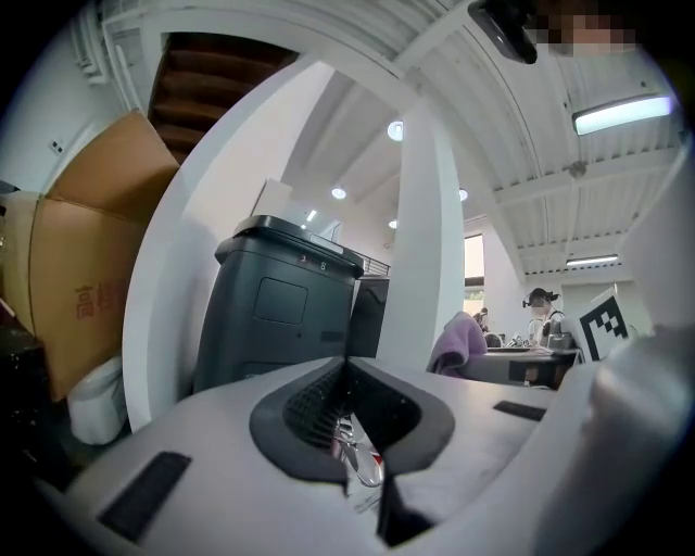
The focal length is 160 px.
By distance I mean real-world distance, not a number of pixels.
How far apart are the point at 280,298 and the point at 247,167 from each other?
74.3 cm

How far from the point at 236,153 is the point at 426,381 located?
32.41 inches

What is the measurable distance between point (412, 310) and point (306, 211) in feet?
19.391

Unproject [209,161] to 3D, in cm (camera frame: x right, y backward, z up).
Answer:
(-41.7, -35.1, 35.7)

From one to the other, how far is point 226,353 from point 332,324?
0.362 meters

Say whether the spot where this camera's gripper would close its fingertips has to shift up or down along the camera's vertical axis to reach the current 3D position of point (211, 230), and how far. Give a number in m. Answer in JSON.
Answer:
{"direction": "up", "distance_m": 0.249}

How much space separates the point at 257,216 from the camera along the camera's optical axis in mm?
427

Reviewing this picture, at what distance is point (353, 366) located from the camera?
0.312ft

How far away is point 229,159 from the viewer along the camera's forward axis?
0.455 m

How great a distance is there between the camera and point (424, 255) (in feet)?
1.833

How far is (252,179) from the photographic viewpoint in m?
0.891

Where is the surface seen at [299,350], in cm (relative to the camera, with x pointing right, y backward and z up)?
(-15.0, -49.7, -23.6)

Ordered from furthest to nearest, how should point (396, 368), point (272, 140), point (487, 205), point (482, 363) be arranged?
point (487, 205)
point (272, 140)
point (482, 363)
point (396, 368)

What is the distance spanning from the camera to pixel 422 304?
1.678 ft

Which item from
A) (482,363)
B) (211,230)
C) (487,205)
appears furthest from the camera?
(487,205)

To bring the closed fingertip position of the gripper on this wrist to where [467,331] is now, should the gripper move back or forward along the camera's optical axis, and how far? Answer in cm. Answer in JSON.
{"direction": "forward", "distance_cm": 3.1}

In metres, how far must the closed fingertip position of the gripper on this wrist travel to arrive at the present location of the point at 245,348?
0.437

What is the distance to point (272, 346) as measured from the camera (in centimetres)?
44.6

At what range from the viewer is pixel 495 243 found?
13.048 ft

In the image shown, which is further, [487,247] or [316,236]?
[487,247]

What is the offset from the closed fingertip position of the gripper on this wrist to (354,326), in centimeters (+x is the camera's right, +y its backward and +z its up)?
(4.3, -80.0, -22.4)

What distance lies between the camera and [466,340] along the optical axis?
0.135m

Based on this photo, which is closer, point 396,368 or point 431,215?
point 396,368

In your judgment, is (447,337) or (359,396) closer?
(359,396)

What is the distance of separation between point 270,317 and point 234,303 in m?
0.113

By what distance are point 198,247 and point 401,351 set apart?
0.822 m

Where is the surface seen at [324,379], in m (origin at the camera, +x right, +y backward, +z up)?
(-0.012, -0.084, -0.058)
